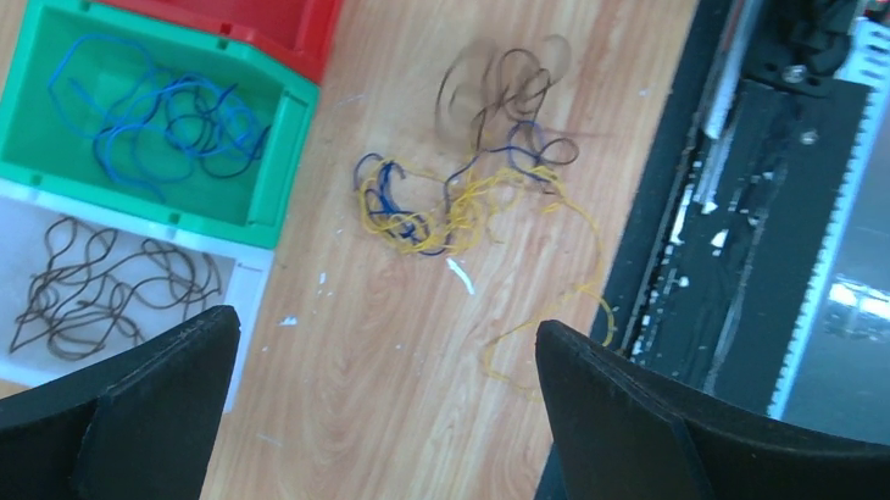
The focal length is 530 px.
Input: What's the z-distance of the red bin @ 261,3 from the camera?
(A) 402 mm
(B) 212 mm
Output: (A) 402 mm
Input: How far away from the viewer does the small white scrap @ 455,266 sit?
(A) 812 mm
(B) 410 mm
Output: (B) 410 mm
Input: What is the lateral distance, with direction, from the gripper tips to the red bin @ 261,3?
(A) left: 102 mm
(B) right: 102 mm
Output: (A) left: 102 mm
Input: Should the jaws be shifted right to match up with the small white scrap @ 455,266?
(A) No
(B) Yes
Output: (B) Yes
